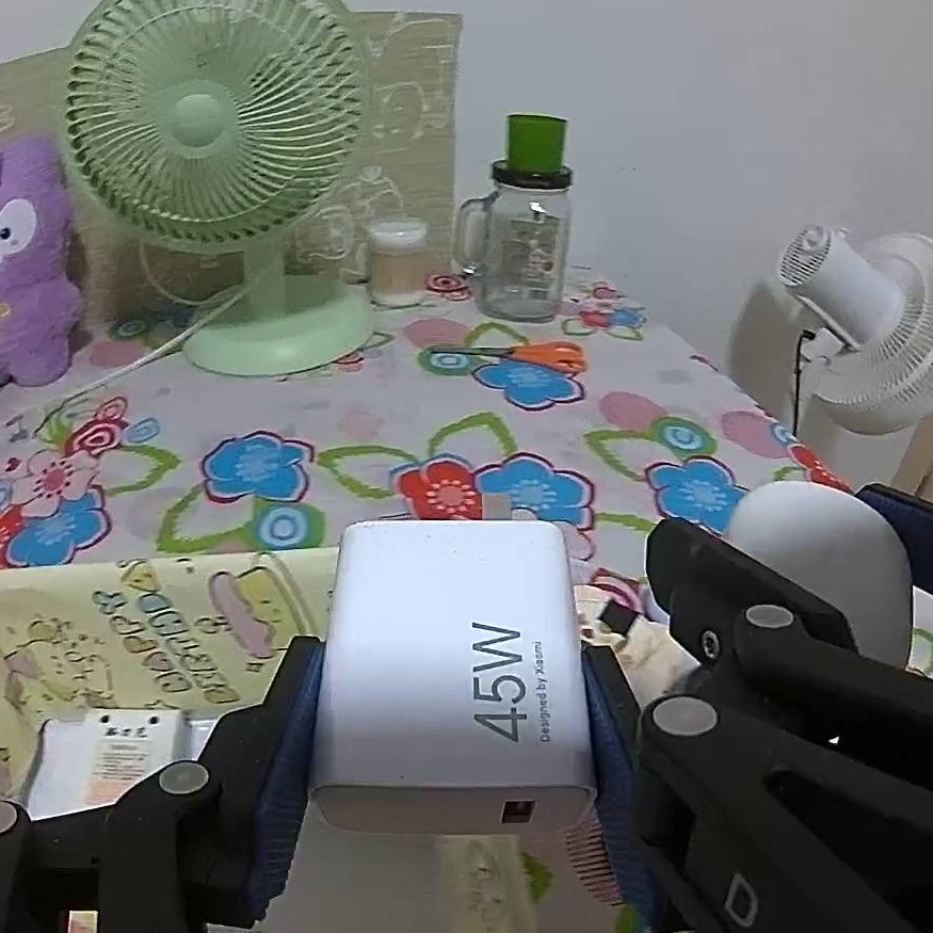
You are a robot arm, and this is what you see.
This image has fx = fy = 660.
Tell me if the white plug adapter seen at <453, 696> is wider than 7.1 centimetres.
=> no
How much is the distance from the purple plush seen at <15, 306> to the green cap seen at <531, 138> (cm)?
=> 45.8 centimetres
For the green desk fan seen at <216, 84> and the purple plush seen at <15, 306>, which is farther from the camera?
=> the purple plush
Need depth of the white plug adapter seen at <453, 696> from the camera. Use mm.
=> 102 millimetres
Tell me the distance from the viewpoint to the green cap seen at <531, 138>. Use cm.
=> 49.2 centimetres
